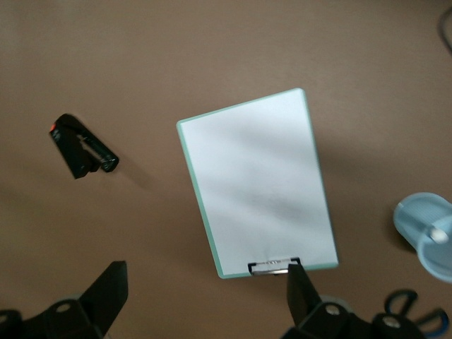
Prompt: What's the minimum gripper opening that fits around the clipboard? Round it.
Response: 22 centimeters

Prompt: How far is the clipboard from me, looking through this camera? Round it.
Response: 47 centimeters

